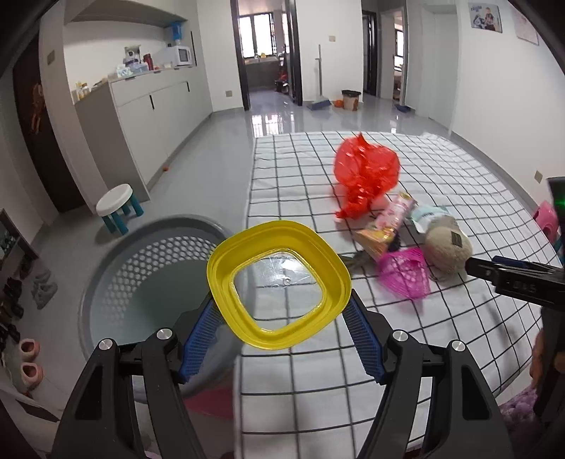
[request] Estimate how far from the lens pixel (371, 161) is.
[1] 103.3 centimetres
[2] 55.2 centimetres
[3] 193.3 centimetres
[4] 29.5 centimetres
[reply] 4
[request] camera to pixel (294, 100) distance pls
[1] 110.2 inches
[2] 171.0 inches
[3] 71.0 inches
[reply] 1
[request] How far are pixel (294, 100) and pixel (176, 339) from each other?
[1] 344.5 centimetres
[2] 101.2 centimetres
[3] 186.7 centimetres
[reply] 1
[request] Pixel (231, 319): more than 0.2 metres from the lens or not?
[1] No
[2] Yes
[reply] 1
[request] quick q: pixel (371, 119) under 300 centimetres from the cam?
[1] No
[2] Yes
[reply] 2
